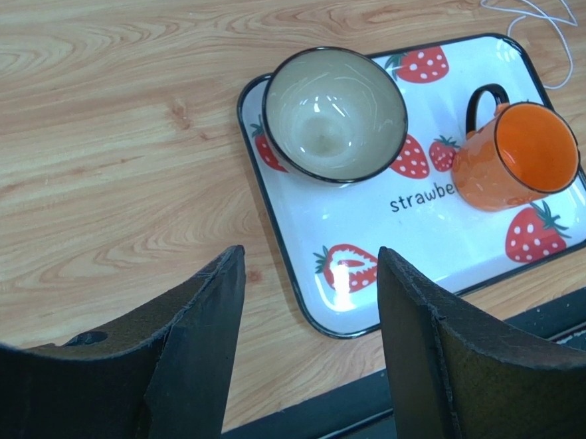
Is the grey ceramic bowl small enough across to fit a 0.07 meters opening?

nope

How far is the white strawberry tray at 402,212 to the orange mug at 488,169, in metres? Roughly is fine. Leave out the unit.

0.09

